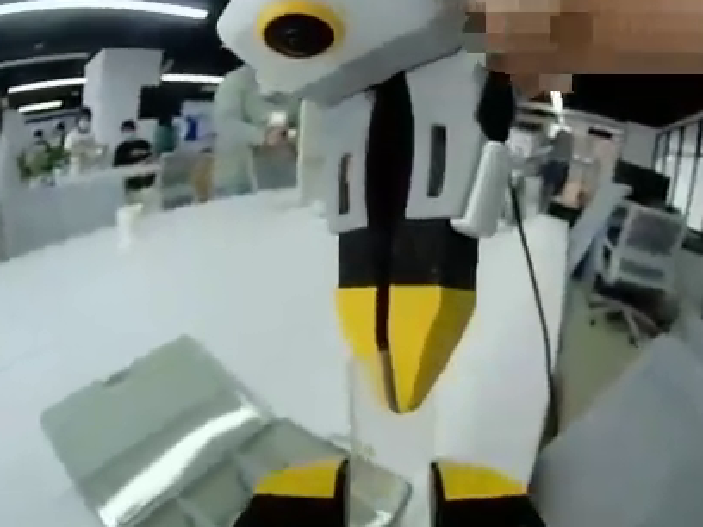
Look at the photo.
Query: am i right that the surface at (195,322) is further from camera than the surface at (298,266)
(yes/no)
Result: no
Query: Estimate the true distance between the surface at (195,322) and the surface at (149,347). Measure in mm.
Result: The actual distance between the surface at (195,322) and the surface at (149,347) is close to 82 mm.
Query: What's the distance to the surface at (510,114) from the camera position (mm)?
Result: From the lens, the surface at (510,114) is about 120 mm away.
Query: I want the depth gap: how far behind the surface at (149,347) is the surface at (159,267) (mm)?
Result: The difference in camera distance, the surface at (159,267) minus the surface at (149,347), is 259 mm.
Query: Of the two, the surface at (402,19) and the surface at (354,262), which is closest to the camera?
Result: The surface at (402,19) and the surface at (354,262) differ in depth, and the closer of them is the surface at (402,19).
